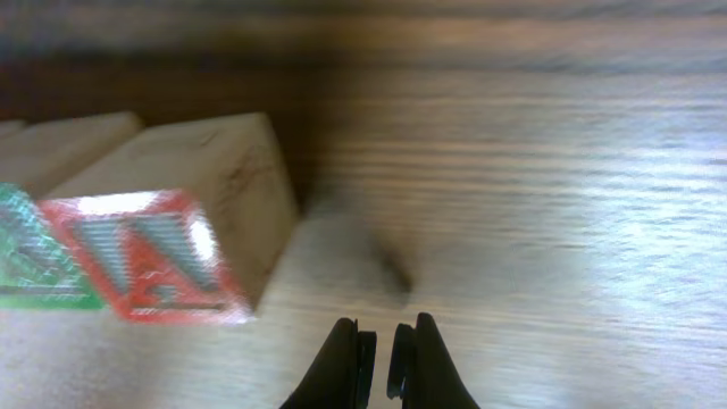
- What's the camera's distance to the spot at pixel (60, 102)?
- About 8.5 centimeters.
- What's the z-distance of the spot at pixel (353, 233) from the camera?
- About 9.3 centimeters.
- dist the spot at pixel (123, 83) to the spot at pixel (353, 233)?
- About 6.2 centimeters.
